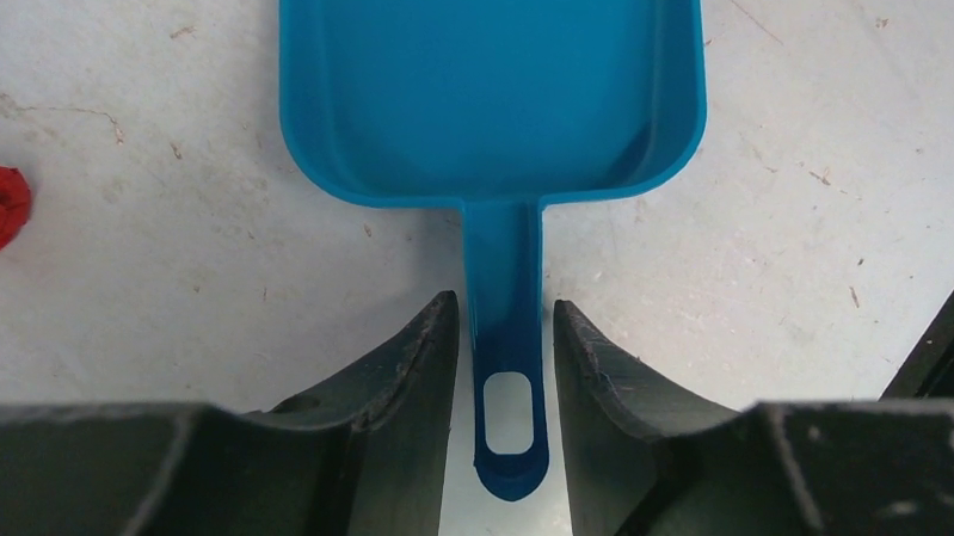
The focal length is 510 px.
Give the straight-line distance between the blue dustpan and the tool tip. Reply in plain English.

Measured at the fingertips, my distance to the blue dustpan is 7.0 centimeters.

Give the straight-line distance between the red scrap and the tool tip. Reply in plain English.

Measured at the fingertips, my distance to the red scrap is 13.9 centimeters.

